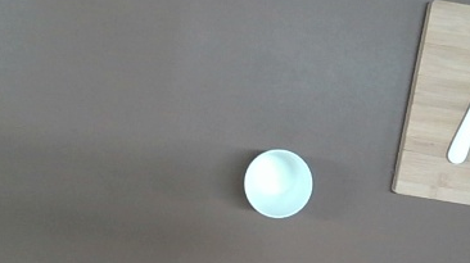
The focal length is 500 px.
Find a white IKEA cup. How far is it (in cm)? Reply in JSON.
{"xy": [276, 178], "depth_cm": 62.2}
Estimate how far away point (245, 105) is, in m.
0.62
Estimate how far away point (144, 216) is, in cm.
64.0
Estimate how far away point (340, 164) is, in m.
0.63
